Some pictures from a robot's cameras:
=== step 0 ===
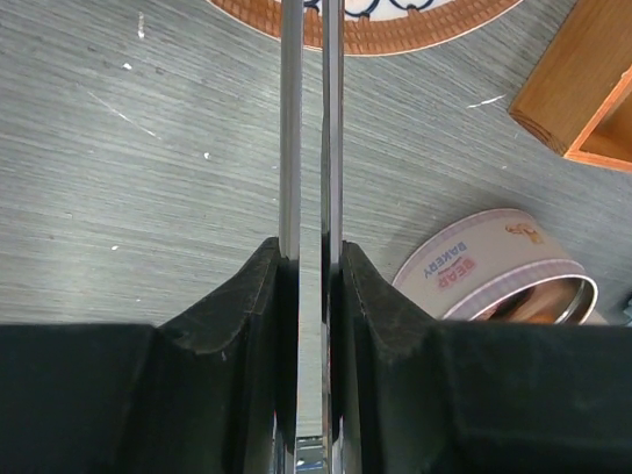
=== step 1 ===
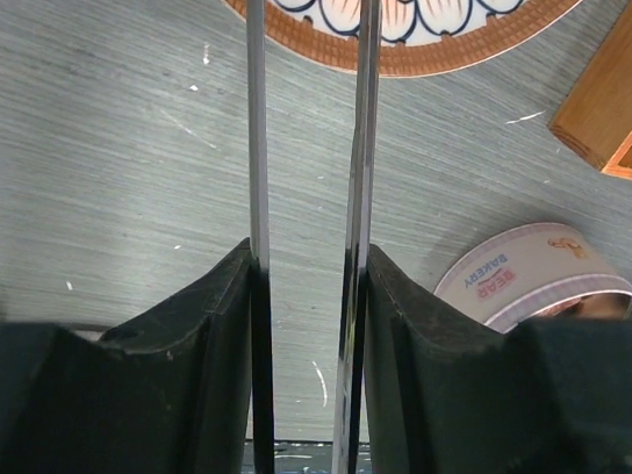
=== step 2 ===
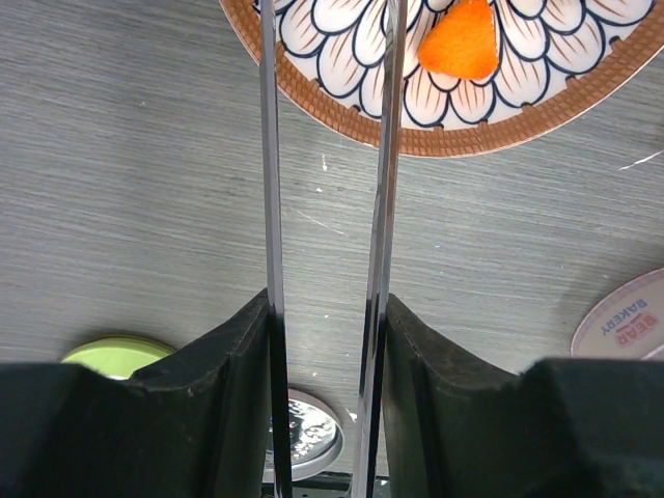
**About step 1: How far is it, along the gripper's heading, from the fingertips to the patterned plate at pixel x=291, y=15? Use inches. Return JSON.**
{"estimate_in": 3.3}

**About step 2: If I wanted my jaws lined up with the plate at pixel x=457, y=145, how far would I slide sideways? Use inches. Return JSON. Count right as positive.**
{"right_in": 2.4}

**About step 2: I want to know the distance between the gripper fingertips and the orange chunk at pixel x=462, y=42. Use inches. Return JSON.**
{"estimate_in": 4.9}

